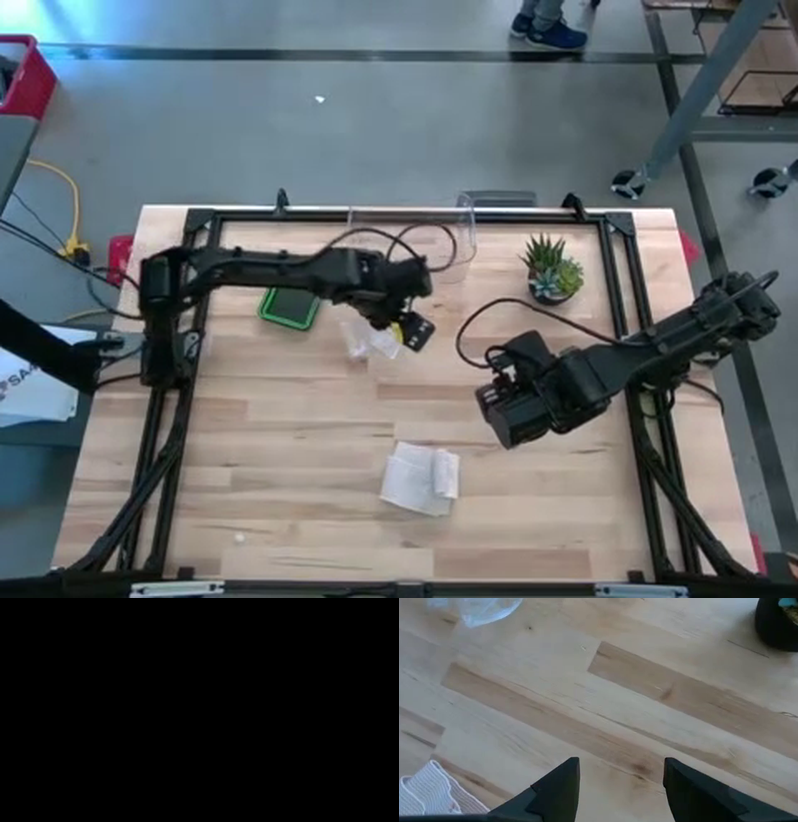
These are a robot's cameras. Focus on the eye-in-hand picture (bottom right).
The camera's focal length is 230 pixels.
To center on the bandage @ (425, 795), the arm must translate left.
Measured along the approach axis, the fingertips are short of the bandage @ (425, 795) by 12.5 centimeters.
